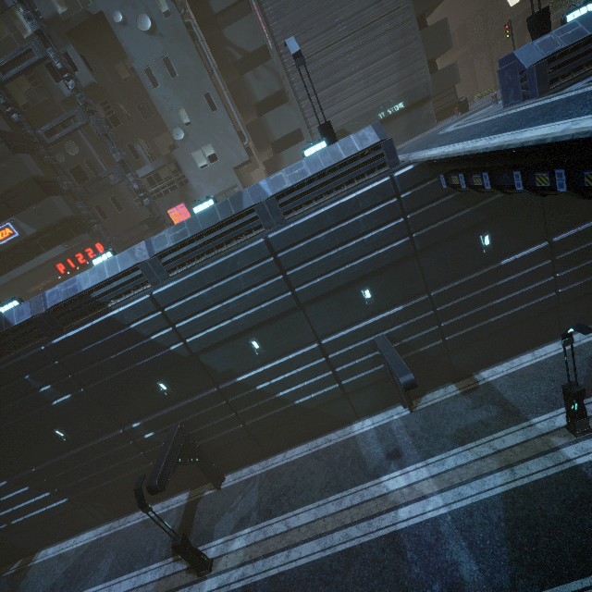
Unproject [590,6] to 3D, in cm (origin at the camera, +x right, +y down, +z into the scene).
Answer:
(1243, -1219, 1248)

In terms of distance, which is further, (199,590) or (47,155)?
(47,155)

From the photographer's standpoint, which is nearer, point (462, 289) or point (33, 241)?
point (462, 289)

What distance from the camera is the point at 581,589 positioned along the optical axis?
867 cm

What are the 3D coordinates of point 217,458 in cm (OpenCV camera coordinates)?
(-470, 977, 1781)

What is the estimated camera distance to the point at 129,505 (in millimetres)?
18766

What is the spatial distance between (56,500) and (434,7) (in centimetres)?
4254

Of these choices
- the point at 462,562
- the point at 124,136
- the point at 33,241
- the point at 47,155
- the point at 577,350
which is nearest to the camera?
the point at 462,562

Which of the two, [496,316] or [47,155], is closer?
[496,316]

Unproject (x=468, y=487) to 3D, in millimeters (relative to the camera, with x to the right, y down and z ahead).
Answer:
(7053, 7847, 12102)

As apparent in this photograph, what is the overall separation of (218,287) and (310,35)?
1833 centimetres

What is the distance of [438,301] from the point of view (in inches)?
579

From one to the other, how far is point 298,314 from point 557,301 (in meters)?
13.3

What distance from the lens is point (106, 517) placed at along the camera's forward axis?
19.0 m

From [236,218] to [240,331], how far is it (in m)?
5.42

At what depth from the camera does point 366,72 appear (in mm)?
20484

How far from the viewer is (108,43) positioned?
22.8m

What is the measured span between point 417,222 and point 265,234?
6.87 meters

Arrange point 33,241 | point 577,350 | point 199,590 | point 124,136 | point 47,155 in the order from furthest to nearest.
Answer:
point 124,136
point 33,241
point 47,155
point 577,350
point 199,590

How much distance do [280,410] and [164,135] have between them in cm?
2534

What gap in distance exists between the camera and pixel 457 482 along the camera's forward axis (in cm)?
1242

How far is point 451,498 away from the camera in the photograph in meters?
12.0

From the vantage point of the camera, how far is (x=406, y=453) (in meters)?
14.5
